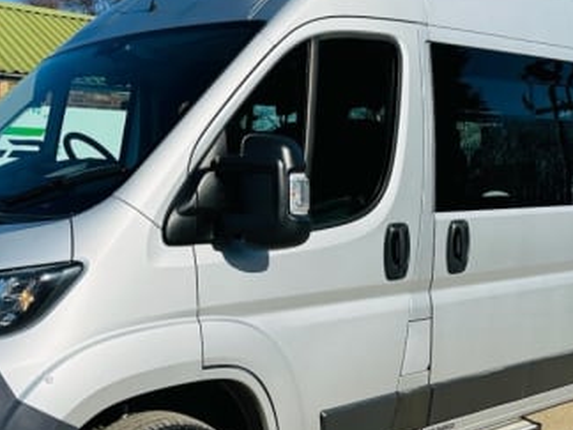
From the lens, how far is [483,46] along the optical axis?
13.4 ft

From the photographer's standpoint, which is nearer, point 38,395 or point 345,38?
point 38,395

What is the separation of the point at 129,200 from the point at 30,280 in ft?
1.37

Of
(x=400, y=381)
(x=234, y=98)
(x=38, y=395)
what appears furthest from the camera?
(x=400, y=381)

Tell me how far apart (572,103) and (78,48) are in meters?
2.53

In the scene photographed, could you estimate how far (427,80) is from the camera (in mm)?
3789

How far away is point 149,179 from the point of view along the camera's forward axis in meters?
2.89

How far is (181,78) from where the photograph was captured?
3.30m

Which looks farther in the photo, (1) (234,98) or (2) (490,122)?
(2) (490,122)

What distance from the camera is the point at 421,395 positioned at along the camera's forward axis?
378 cm

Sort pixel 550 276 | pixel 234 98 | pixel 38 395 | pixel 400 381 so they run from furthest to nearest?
1. pixel 550 276
2. pixel 400 381
3. pixel 234 98
4. pixel 38 395

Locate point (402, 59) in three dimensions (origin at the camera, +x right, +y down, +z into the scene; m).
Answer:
(0.48, -0.65, 3.69)

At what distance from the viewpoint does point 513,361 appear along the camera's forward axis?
4234 millimetres

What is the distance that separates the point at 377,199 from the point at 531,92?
1.29 metres

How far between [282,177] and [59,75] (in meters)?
1.61

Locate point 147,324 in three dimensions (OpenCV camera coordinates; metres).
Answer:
(-0.46, 0.36, 2.85)

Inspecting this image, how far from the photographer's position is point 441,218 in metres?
3.79

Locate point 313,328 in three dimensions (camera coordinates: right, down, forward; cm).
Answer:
(10, 44, 333)

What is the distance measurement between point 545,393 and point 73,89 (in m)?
2.81

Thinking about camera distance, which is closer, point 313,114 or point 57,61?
point 313,114

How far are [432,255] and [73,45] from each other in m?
1.94

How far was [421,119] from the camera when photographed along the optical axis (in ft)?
12.3

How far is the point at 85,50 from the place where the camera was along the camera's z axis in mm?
3983
